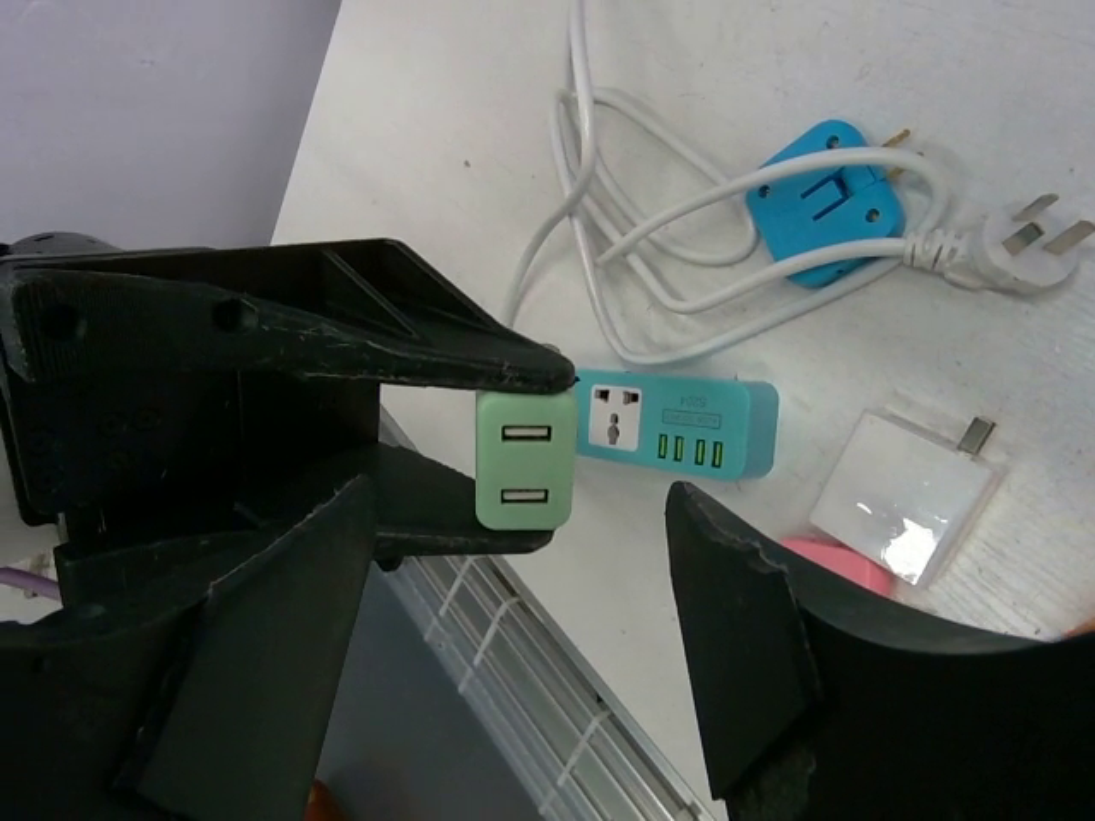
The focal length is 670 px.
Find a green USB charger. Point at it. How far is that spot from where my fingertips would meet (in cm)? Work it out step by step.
Where the fingertips would meet: at (519, 495), depth ≈ 14.9 cm
Green USB charger: at (526, 435), depth ≈ 17.0 cm
Forward = object depth − fingertip depth = 17.0 − 14.9 = 2.1 cm
Right of the fingertips ≈ 0.1 cm
Down from the fingertips ≈ -1.3 cm
Straight-line distance = √(forward² + right² + down²) = √(2.1² + 0.1² + (-1.3)²) = 2.5 cm
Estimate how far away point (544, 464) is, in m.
0.173
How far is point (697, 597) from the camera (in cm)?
12.0
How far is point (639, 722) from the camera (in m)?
0.396
